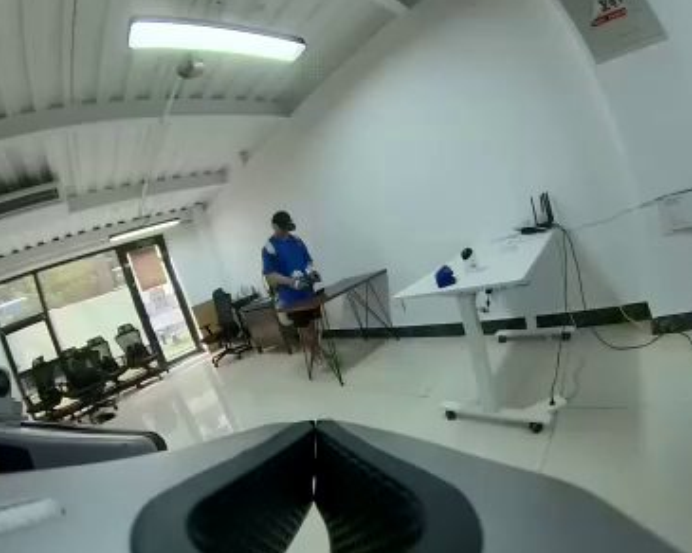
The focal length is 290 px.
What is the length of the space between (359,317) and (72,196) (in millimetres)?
3669

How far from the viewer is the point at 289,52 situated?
5.265ft

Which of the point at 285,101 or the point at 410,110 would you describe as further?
the point at 285,101

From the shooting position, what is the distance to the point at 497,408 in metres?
1.195

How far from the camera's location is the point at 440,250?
2265 millimetres

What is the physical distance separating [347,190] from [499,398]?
2.114 m

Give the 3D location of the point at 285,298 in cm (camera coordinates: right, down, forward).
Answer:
(-51.8, 18.6, 239.5)

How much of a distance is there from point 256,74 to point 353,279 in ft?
6.847

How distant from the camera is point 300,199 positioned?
3108mm

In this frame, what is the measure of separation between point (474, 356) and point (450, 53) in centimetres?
197.4

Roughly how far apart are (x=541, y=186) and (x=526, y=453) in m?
1.563

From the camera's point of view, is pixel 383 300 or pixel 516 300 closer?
pixel 516 300

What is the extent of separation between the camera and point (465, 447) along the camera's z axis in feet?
3.720

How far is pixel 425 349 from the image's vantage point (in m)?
2.321

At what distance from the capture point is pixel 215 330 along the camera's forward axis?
429.1 cm

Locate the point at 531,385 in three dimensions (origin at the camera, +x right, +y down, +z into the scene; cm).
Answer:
(101.6, 58.2, 136.4)

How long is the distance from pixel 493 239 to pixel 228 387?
2.940 meters

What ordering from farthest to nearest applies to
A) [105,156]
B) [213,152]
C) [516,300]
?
[213,152] > [105,156] > [516,300]

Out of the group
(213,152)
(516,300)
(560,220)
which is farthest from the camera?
(213,152)

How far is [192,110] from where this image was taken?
82.30 inches

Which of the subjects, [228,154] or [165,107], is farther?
[228,154]

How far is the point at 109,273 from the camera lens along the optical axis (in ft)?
12.879

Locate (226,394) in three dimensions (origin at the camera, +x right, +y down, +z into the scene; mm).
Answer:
(-1216, 1222, 2650)
